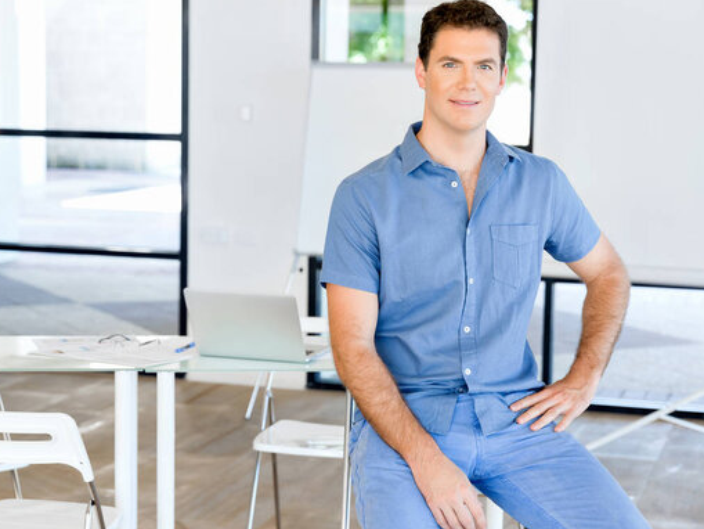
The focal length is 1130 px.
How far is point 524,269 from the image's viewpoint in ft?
7.60

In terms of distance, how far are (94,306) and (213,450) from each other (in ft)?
6.77

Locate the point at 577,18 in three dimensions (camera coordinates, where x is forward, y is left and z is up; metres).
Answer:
(4.80, -0.96, 1.04)

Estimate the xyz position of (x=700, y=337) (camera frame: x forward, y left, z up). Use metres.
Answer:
(5.95, -1.83, -0.38)

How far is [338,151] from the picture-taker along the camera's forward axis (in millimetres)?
5371

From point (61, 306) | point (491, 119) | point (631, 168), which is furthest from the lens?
point (61, 306)

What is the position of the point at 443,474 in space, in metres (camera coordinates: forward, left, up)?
(2.08, -0.17, -0.39)

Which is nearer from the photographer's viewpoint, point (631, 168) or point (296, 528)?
point (296, 528)

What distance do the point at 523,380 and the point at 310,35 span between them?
3.93 m

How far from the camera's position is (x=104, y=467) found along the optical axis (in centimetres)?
455

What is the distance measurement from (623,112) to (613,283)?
8.05 feet

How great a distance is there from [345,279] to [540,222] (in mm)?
429

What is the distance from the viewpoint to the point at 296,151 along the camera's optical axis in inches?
235

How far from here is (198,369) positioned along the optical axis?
280cm

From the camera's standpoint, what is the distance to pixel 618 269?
2.46 metres

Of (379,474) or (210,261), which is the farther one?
(210,261)

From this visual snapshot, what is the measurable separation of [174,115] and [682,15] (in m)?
2.88

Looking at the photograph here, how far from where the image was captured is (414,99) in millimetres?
5231

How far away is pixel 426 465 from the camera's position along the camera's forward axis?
2.10 metres

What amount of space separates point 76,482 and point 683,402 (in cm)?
245

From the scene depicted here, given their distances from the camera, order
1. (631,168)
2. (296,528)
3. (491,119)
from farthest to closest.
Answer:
(491,119), (631,168), (296,528)

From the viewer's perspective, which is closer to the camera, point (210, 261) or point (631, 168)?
point (631, 168)

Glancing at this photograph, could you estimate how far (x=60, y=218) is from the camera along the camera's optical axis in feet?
21.5
